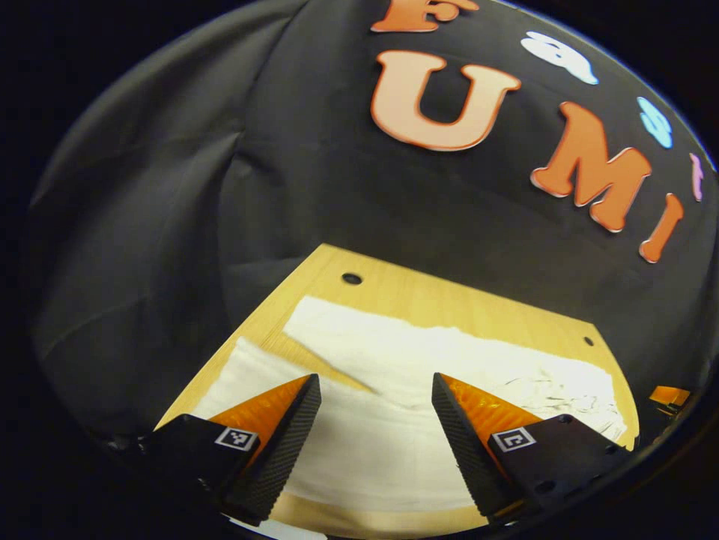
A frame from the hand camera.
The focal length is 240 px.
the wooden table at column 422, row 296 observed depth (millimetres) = 624
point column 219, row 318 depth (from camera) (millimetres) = 700
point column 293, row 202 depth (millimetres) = 653
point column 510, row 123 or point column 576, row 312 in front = point column 510, row 123
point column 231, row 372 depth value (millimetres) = 299
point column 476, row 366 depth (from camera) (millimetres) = 402
